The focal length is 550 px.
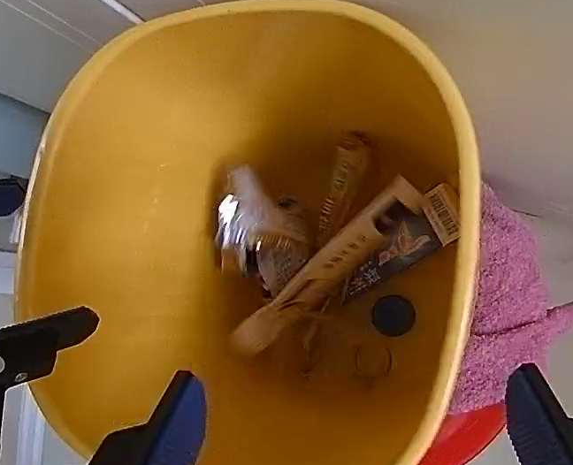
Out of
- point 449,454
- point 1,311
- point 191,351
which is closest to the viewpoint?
point 191,351

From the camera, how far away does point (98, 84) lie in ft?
0.853

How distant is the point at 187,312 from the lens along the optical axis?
1.201ft

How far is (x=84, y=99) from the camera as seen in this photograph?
0.261 metres

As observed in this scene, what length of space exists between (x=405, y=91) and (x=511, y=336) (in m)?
0.226

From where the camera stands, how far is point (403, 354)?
0.376 m

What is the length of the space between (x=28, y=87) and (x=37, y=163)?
36.1 centimetres

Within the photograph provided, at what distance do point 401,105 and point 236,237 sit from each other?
0.518 ft

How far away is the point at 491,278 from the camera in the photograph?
0.376 m

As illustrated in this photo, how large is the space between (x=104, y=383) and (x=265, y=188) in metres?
0.177

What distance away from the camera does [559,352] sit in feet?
1.876

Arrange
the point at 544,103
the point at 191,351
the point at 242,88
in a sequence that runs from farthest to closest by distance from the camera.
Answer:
the point at 191,351 → the point at 242,88 → the point at 544,103

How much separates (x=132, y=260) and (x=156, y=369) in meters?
0.067

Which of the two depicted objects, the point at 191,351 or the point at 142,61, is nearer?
the point at 142,61

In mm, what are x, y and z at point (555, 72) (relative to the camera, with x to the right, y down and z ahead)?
(111, -68, 200)

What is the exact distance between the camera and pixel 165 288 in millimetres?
349

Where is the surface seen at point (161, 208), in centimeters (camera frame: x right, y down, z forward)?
(-8.0, -1.5, 34.0)

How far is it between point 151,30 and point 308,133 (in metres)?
0.145

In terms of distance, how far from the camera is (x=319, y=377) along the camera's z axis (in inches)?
15.46

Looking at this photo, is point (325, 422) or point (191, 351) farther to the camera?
point (191, 351)

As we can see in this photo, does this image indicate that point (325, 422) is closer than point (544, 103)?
No

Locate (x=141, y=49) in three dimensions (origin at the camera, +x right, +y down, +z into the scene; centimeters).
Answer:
(-7.3, -8.9, 25.1)

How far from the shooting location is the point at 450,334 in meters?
0.163
